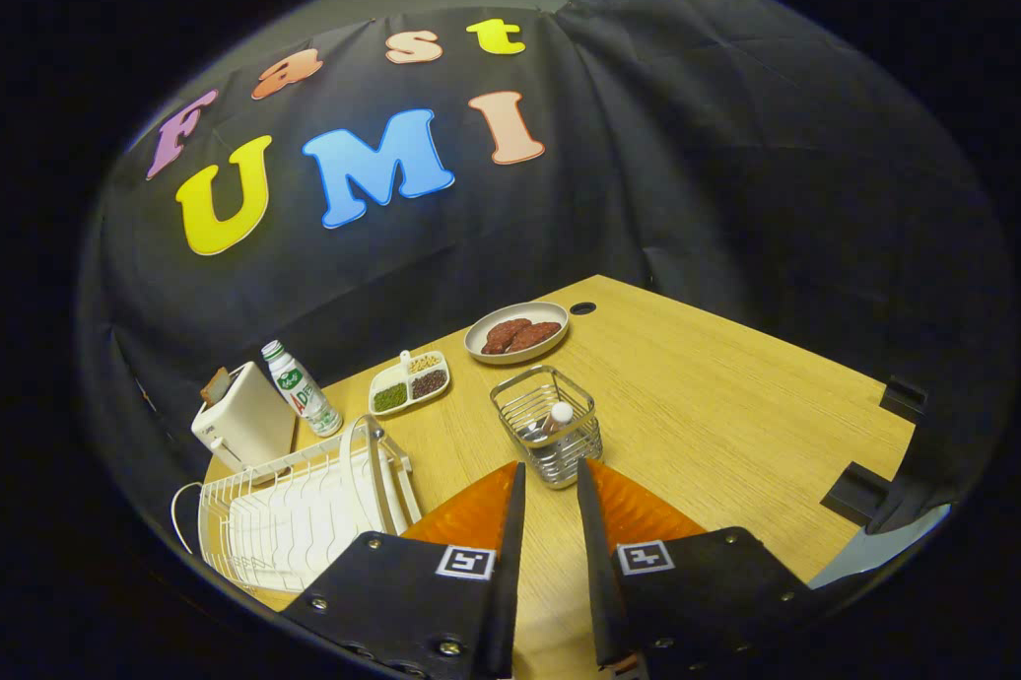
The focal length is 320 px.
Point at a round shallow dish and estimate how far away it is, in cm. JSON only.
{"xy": [539, 311], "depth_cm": 63.4}
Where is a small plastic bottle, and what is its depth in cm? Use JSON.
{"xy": [299, 387], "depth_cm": 37.5}
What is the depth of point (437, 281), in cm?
78.9
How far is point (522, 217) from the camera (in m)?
0.85
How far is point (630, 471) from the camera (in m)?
0.29
